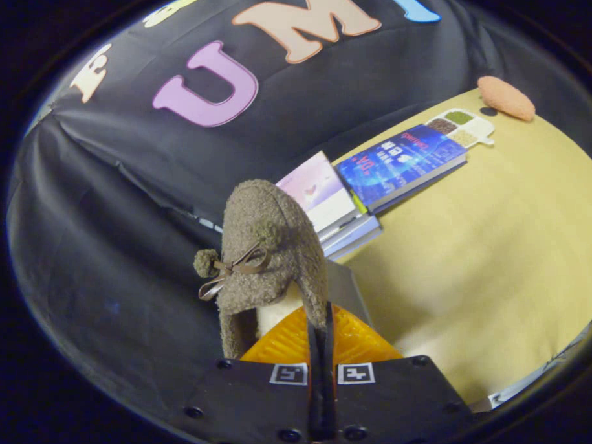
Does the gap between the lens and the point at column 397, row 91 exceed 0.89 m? no
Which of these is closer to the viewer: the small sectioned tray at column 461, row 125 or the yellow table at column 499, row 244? the yellow table
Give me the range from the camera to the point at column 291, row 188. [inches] approximately 20.2 in
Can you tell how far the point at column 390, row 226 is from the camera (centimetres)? approximately 39.3 cm
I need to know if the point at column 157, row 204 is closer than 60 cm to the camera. no
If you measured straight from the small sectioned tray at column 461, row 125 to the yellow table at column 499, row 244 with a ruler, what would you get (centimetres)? approximately 37.7 cm
